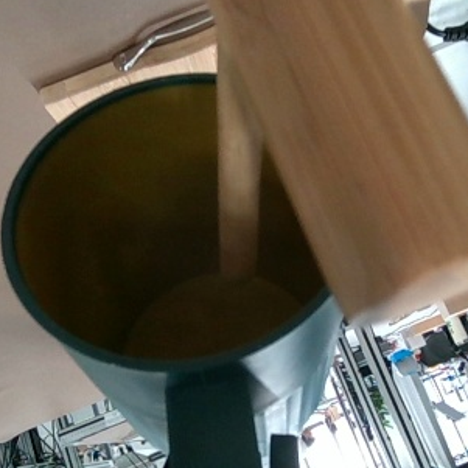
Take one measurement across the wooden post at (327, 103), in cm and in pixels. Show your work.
Real span ≈ 2.2 cm
Opposite edges: (265, 137), (427, 51)
Apparent span = √((427 - 265)² + (137 - 51)²) = 183 px
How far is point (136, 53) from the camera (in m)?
0.439
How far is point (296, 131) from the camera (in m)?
0.073
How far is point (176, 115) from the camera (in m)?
0.157
